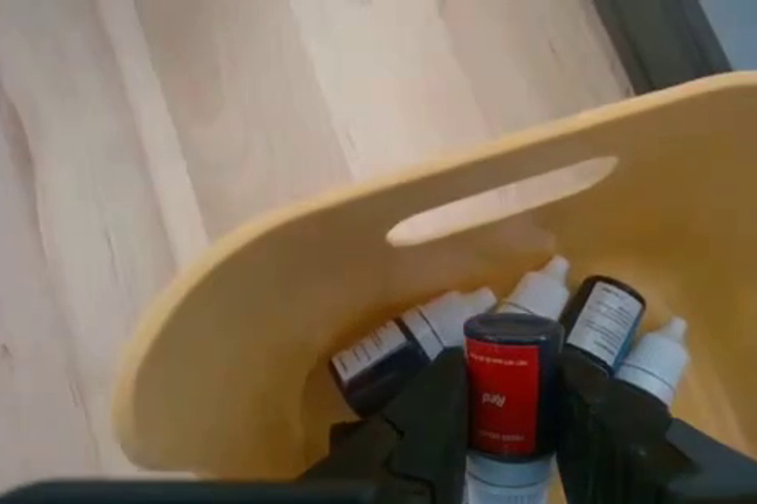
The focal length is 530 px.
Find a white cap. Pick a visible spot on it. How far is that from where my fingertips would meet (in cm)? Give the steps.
Where the fingertips would meet: at (501, 381), depth ≈ 10.9 cm
White cap: at (651, 369), depth ≈ 14.5 cm
Forward = object depth - fingertip depth = 14.5 - 10.9 = 3.6 cm
Right of the fingertips ≈ 4.5 cm
Down from the fingertips ≈ 0.3 cm
Distance = √(forward² + right² + down²) = √(3.6² + 4.5² + 0.3²) = 5.8 cm
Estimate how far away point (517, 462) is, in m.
0.091
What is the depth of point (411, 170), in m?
0.088
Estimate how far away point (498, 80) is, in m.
0.175
